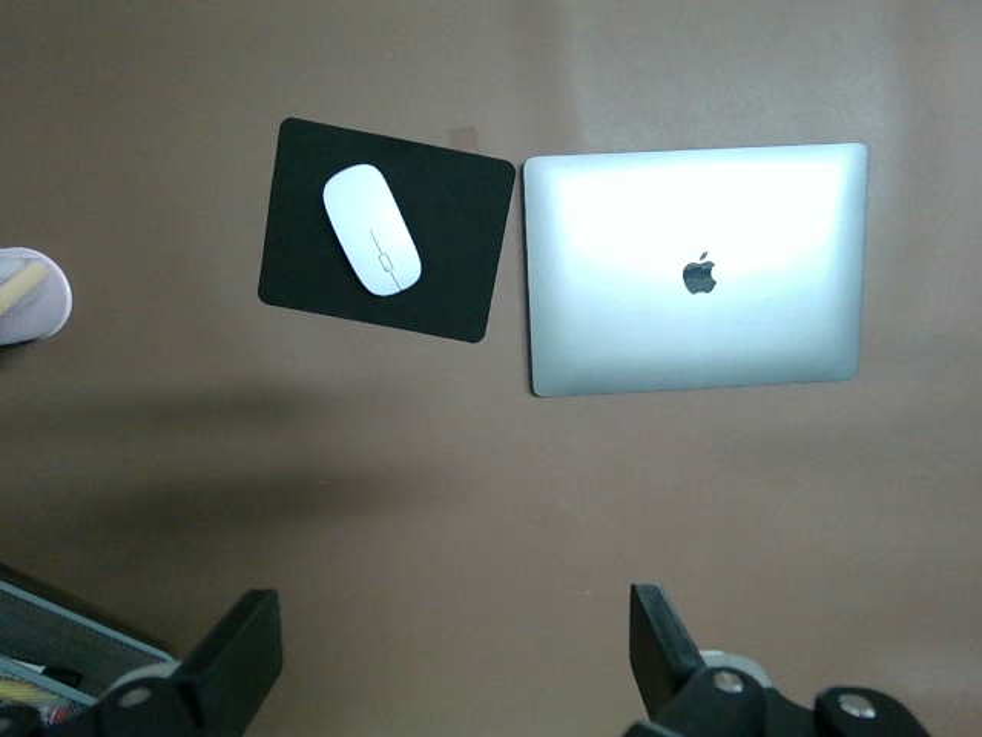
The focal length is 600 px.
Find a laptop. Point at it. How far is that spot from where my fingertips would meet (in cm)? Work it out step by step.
Where the fingertips would meet: pixel (458, 600), depth ≈ 16.4 cm
Laptop: pixel (691, 269), depth ≈ 52.8 cm
Forward = object depth − fingertip depth = 52.8 − 16.4 = 36.4 cm
Right of the fingertips ≈ 18.4 cm
Down from the fingertips ≈ -15.6 cm
Straight-line distance = √(forward² + right² + down²) = √(36.4² + 18.4² + (-15.6)²) = 43.7 cm
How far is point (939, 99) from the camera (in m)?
0.52
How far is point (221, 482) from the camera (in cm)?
55.9
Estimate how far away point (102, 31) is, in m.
0.49
